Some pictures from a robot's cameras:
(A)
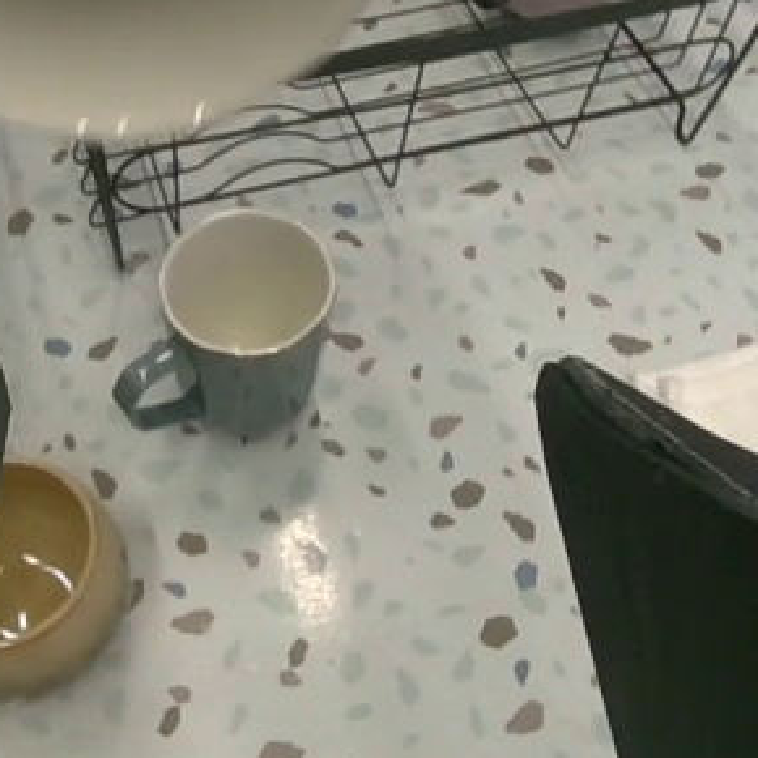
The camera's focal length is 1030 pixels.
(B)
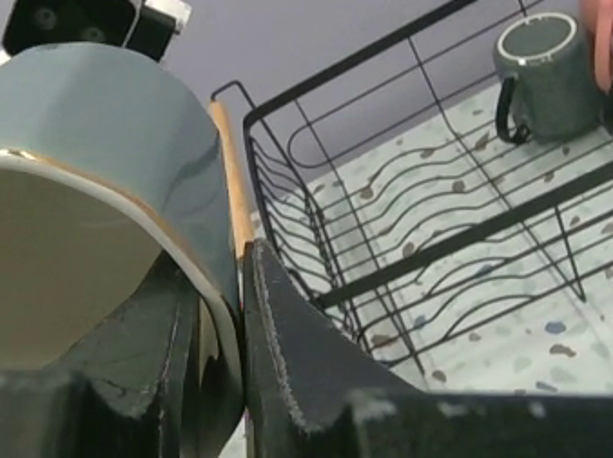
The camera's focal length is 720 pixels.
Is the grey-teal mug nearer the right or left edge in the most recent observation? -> right
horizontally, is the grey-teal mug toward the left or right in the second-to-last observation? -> left
